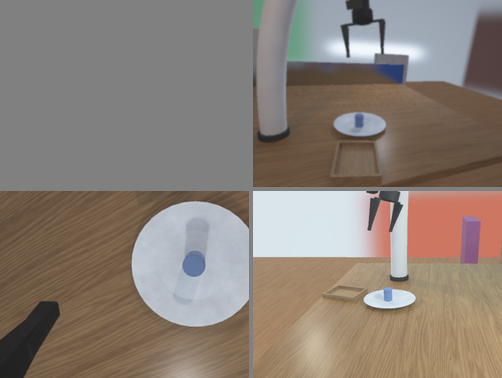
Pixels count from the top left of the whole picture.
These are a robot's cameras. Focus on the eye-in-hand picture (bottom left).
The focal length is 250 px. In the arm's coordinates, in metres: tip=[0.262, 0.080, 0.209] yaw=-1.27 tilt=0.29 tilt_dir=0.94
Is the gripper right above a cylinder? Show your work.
Cylinder: at (194, 263)
Going straight down, the gripper lands at: (186, 251)
Gap right in the picture: about 0.015 m
Gap up in the picture: about -0.011 m
Picture right, in the arm's axes = (cos(yaw), sin(yaw)) = (cos(-1.27), sin(-1.27)) = (0.296, -0.955)
Picture up, in the arm's axes = (-sin(yaw), cos(yaw)) = (0.955, 0.296)
Move = gap right * picture right + gap up * picture up = 0.015 * (0.296, -0.955) + (-0.011) * (0.955, 0.296) = (-0.006, -0.018) m
Target = tip + move = (0.262, 0.080) + (-0.006, -0.018) = (0.256, 0.062) m
Distance to move = sqrt((-0.006)^2 + (-0.018)^2) = 0.019 m
Lined up (within 0.02 m)? 0.019 < 0.02, so yes
